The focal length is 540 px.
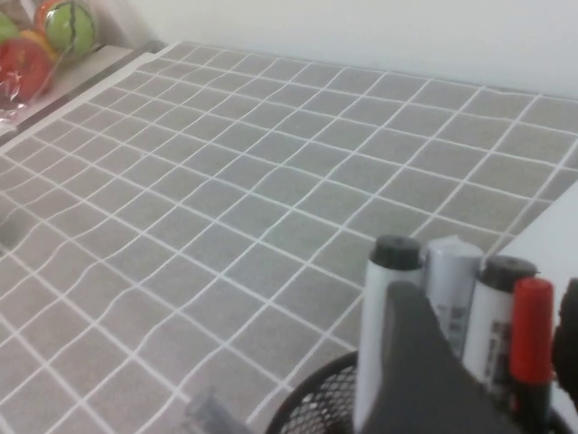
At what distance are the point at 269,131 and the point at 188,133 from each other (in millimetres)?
107

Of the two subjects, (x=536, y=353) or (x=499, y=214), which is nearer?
(x=536, y=353)

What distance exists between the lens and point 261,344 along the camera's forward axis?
34.5 centimetres

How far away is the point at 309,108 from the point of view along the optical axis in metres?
0.58

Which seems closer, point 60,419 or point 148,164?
point 60,419

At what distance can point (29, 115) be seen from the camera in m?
0.78

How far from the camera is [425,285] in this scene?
0.17m

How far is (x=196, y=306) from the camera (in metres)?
0.39

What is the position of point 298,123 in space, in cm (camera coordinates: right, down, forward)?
(1.7, -10.3, 56.2)

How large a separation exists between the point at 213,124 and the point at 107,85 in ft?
0.93

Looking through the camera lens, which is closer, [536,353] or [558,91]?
[536,353]

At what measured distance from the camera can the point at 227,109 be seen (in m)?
0.64

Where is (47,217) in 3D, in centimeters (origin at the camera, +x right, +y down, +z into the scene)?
(-23.5, -0.6, 55.1)

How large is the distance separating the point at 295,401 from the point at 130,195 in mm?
391

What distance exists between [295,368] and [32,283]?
26.5 centimetres

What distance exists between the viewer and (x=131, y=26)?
883mm

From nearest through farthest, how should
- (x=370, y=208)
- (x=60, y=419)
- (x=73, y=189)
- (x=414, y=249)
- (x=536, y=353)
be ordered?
1. (x=536, y=353)
2. (x=414, y=249)
3. (x=60, y=419)
4. (x=370, y=208)
5. (x=73, y=189)

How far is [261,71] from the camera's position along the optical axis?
0.70 metres

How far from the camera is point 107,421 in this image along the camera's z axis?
0.33 metres

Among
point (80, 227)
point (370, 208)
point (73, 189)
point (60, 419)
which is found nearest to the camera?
point (60, 419)

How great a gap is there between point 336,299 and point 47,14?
0.69 m

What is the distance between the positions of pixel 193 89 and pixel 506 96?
1.297ft

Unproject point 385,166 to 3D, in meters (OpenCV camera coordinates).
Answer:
(0.086, -0.047, 0.457)
